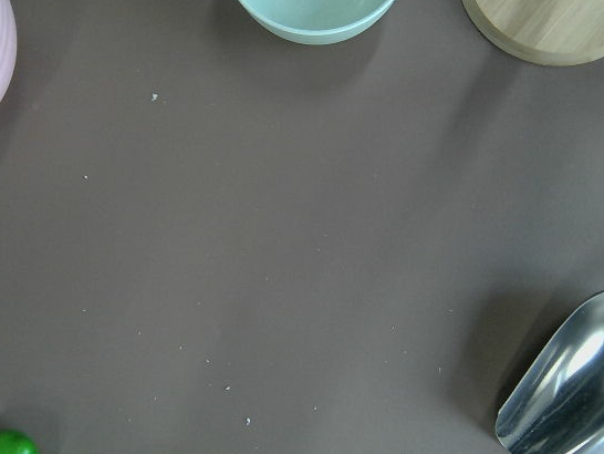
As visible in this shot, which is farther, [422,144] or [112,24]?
[112,24]

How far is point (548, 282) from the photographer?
0.367 metres

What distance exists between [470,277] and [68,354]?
304mm

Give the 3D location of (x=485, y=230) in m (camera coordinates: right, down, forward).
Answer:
(0.135, 0.003, 0.375)

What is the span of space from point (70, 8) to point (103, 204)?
0.167 m

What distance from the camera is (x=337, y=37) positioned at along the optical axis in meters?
0.355

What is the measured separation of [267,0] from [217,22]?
4.5cm

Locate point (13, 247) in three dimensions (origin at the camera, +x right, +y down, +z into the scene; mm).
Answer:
(-223, 16, 400)

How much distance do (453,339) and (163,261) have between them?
22.2 centimetres

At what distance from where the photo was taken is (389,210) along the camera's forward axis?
38.1cm

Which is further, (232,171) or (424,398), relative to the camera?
(232,171)

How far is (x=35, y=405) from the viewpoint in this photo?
0.385 meters

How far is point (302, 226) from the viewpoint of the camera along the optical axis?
38.5 centimetres

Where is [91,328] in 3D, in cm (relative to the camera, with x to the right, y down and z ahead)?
(-15.8, 7.6, 38.8)

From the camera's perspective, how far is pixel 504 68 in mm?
387

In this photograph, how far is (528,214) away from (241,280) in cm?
21.8

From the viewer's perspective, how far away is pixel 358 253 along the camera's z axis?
380 millimetres

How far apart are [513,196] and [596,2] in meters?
0.159

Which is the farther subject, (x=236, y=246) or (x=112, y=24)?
(x=112, y=24)

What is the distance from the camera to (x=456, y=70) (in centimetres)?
39.0

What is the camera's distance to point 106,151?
1.323 feet
